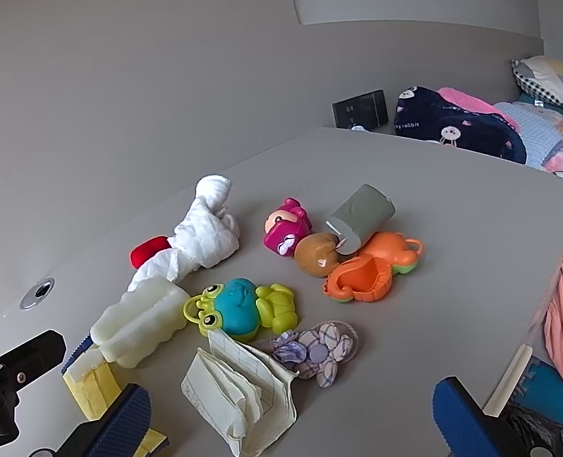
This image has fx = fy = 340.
The spot at (376, 175) has a depth from the camera of 419 mm.
Along the camera's viewing axis, the spot at (57, 79) is 358 mm out.
Relative to the camera, the spot at (159, 134) sits at a depth of 483 mm.
The camera sees the spot at (285, 141) at a depth of 631 mm.
The camera sees the spot at (304, 245) at a depth of 270 mm.
The spot at (149, 129) and the spot at (57, 79) sit about 163 mm from each other.
